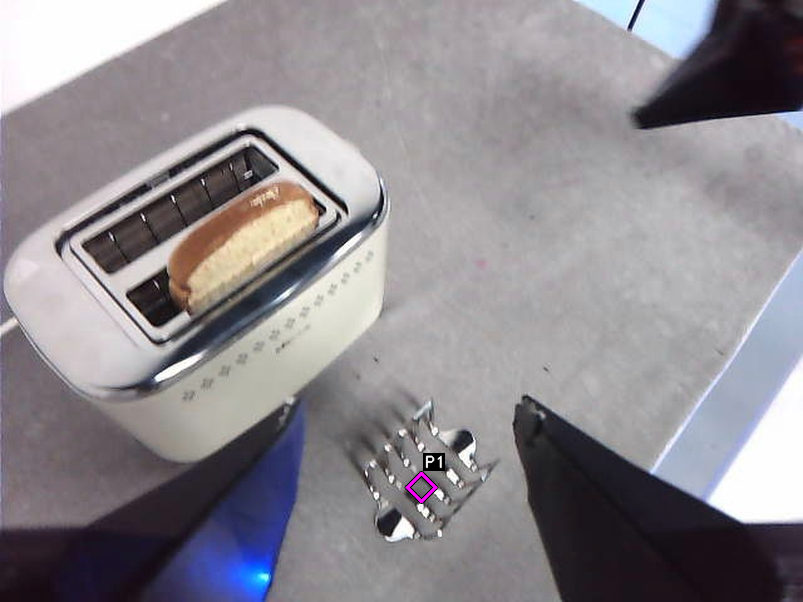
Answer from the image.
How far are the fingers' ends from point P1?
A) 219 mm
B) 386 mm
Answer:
B
